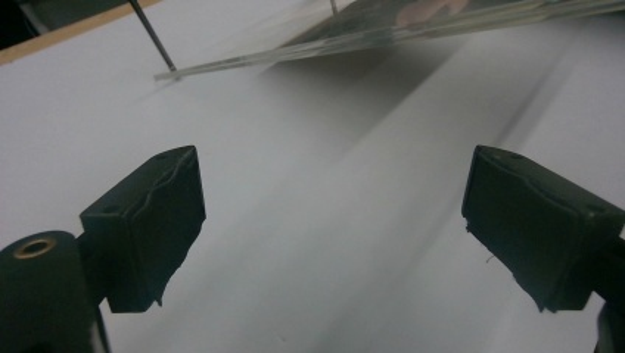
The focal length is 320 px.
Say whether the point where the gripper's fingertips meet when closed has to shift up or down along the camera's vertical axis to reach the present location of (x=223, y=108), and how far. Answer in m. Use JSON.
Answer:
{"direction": "up", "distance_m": 0.049}

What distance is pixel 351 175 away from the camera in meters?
0.19

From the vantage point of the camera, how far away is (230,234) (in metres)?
0.17

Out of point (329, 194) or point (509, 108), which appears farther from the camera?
point (509, 108)

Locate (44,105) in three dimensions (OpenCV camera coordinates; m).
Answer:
(-0.228, -0.061, 0.270)

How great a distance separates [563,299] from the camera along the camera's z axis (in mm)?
70

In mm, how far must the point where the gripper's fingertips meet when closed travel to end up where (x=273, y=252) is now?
76

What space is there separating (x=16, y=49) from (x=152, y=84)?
0.25 metres

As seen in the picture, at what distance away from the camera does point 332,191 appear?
0.616ft

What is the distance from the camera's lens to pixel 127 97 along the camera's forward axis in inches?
10.60

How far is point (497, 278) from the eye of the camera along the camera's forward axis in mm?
146

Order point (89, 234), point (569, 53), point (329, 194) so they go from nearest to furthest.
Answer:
point (89, 234), point (329, 194), point (569, 53)

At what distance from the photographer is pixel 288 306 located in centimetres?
14.5

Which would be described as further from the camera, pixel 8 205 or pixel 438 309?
pixel 8 205

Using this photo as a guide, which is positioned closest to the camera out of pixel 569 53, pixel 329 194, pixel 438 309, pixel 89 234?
pixel 89 234

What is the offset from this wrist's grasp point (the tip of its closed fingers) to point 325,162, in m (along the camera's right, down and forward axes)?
(0.003, -0.004, 0.096)

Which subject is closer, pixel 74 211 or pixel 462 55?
pixel 74 211

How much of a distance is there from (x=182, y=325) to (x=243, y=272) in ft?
0.11

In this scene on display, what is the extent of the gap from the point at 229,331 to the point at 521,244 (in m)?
0.12

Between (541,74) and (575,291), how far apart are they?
0.24 metres

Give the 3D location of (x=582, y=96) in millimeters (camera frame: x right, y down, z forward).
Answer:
(194, -58, 228)

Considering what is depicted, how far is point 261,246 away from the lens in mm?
167

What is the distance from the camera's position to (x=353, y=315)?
14.0 cm

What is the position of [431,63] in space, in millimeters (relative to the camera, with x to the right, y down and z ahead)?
(100, -95, 268)

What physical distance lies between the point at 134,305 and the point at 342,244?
0.357 feet

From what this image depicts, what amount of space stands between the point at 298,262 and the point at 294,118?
114 mm

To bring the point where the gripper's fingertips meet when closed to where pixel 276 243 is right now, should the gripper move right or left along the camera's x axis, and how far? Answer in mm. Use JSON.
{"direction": "left", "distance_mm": 24}
